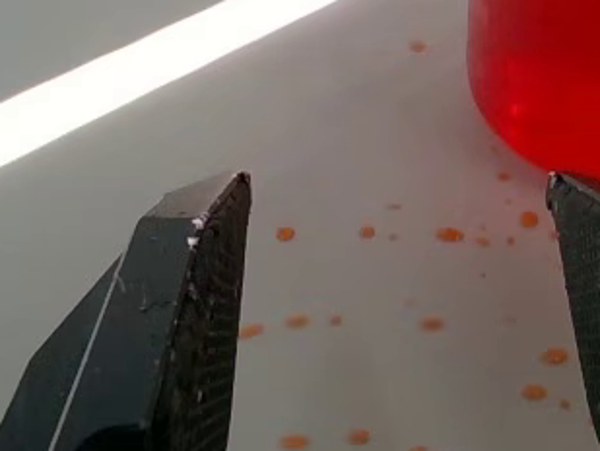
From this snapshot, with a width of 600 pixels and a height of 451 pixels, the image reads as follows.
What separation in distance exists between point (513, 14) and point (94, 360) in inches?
4.82

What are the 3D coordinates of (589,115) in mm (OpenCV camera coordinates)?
(61, -23, 157)

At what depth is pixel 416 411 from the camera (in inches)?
5.69

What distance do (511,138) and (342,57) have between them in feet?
0.203

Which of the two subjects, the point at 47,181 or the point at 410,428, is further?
the point at 47,181

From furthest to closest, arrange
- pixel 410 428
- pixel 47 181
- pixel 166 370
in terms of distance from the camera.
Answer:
1. pixel 47 181
2. pixel 410 428
3. pixel 166 370

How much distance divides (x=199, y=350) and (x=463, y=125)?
138 millimetres

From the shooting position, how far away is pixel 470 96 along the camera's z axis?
7.97 inches

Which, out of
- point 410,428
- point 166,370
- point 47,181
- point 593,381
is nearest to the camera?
point 166,370

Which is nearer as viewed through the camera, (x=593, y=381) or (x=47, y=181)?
(x=593, y=381)

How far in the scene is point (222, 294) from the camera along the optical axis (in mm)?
84

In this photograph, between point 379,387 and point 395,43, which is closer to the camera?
point 379,387

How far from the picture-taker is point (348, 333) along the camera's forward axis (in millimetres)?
158

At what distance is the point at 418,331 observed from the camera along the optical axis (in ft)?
0.514

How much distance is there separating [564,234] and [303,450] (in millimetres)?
66

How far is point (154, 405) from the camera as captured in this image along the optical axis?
6.3 cm

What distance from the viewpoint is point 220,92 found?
8.45 inches

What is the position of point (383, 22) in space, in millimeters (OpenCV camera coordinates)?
(26, -63, 229)

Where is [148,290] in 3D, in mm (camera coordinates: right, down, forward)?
(-14, 6, 72)

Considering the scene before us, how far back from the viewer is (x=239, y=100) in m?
0.212

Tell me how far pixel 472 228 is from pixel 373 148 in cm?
3.5

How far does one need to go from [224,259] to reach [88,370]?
2.4 cm

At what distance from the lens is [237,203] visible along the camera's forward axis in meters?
0.105
